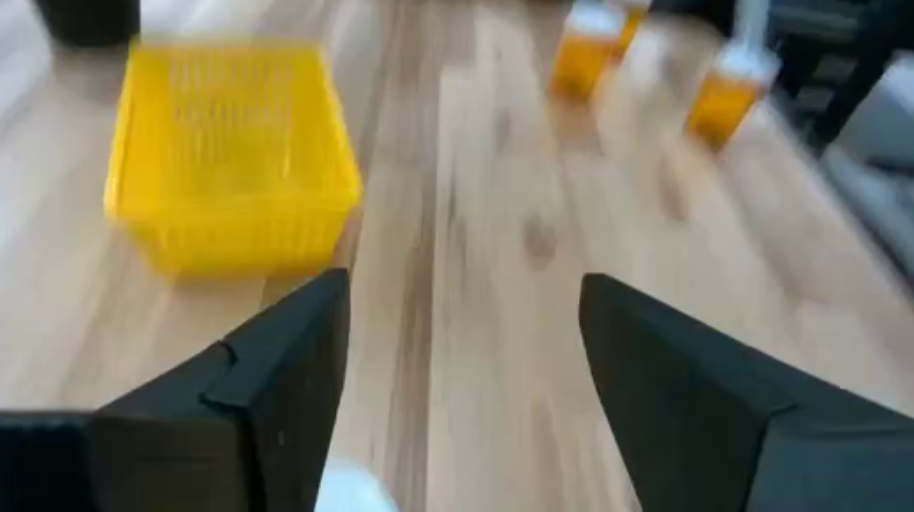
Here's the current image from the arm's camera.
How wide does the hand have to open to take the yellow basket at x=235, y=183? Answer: Around 11.3 cm.
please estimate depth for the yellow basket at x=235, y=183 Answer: Around 34.6 cm.
